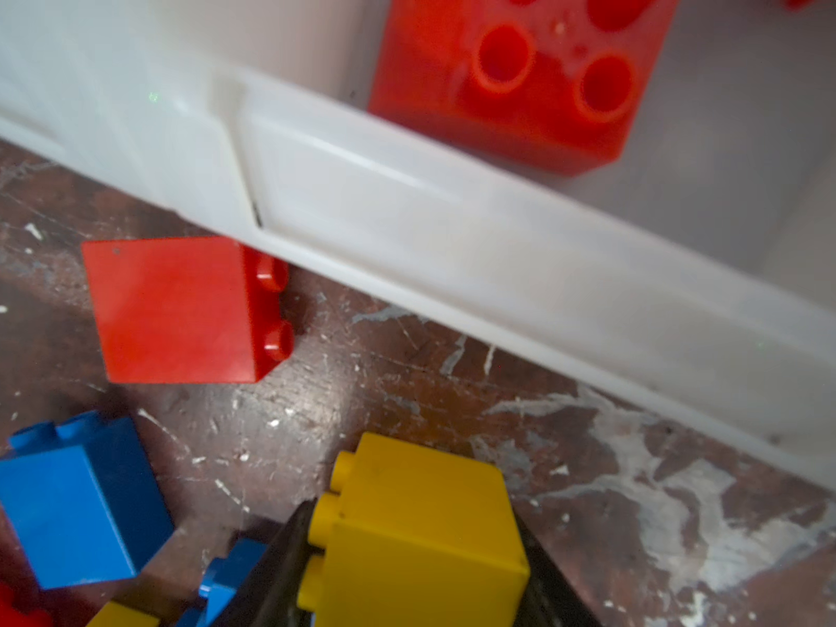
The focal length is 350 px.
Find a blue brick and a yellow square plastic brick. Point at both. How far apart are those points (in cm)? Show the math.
Blue brick: pixel (73, 479), depth ≈ 9.3 cm
Yellow square plastic brick: pixel (425, 562), depth ≈ 7.1 cm
Gap in the image plane ≈ 9.1 cm
Depth gap = 9.3 − 7.1 = 2.2 cm
Distance = √(gap in the image plane² + depth gap²) = √(9.1² + 2.2²) = 9.4 cm
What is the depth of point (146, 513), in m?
0.104
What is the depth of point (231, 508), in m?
0.109
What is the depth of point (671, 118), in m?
0.074
